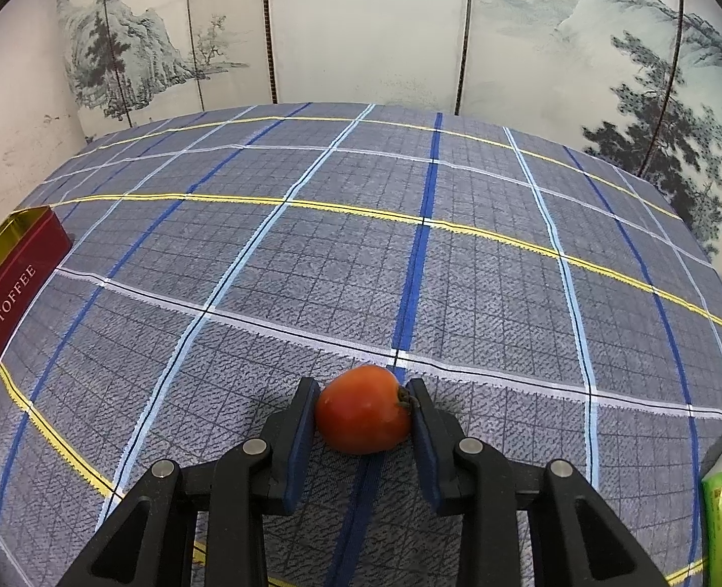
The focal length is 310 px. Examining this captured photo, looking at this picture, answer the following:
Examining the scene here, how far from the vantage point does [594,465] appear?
0.316ft

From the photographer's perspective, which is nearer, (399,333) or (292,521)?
(292,521)

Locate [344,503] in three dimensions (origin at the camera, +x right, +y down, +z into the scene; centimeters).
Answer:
(-0.6, 7.7, 9.5)

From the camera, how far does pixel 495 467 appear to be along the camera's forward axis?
6.3cm

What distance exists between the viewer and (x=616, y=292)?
16.9cm

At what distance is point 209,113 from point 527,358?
0.613 meters

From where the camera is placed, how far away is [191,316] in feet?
0.500

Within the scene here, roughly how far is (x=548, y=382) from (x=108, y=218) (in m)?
0.382

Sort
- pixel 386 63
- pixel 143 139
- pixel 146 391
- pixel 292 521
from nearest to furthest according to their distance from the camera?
pixel 292 521, pixel 146 391, pixel 143 139, pixel 386 63

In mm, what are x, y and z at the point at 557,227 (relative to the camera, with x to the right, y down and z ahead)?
(161, -56, 215)

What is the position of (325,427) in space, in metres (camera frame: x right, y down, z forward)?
(-0.012, 0.044, 0.096)

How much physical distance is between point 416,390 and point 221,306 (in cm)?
11.3

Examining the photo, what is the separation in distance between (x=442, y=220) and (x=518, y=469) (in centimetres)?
17.4

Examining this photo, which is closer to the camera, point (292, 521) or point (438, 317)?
point (292, 521)

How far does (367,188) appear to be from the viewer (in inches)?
9.34

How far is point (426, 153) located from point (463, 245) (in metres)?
0.149

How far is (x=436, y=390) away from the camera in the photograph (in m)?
0.127

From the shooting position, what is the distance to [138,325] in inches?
5.78

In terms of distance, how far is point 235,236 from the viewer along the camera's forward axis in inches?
7.78

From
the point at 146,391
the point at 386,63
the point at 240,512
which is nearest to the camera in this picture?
the point at 240,512

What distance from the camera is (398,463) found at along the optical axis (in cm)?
10.6

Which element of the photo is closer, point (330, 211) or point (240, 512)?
point (240, 512)

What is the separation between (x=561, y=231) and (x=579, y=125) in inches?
22.47
